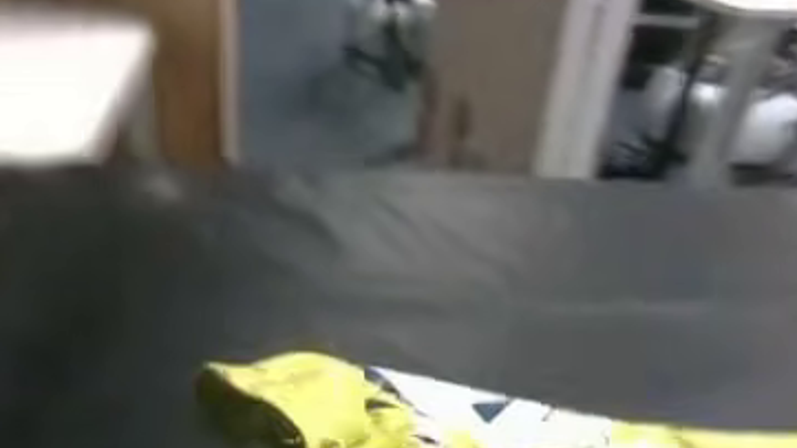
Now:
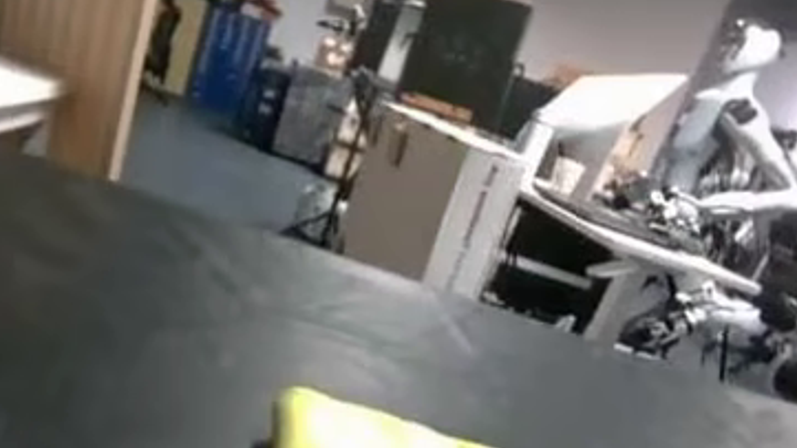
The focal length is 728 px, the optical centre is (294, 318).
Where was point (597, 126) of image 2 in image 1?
out of view
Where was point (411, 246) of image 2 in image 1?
[525, 81]
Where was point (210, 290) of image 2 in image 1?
[472, 284]
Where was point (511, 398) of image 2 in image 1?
[773, 315]
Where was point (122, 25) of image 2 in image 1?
out of view
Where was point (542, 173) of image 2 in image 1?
out of view
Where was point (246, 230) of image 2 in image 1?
[444, 182]
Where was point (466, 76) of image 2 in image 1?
out of view
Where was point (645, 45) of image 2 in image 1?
out of view
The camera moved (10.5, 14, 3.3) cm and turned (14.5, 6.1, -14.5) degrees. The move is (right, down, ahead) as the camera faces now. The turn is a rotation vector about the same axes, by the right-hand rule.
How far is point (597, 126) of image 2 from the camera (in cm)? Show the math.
Same point in image 1: out of view, so can't triangulate
Depth by eye ≈ 247.5 cm
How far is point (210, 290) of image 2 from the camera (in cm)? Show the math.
Same point in image 1: (472, 284)
Lens distortion: small
Without the rotation = (472, 284) rotated by (-14.5, -6.1, 14.5) degrees = (375, 504)
Disparity in y = 504 − 290 = 214 px
Pixels from centre = 504 − 318 = 186 px
Depth = (focal length × move down − pixels from centre × move ahead) / disparity = (728 × 14 − 186 × 3.3) / 214 = (10192 − 613.8) / 214 = 9578.2 / 214 = 44.8 cm
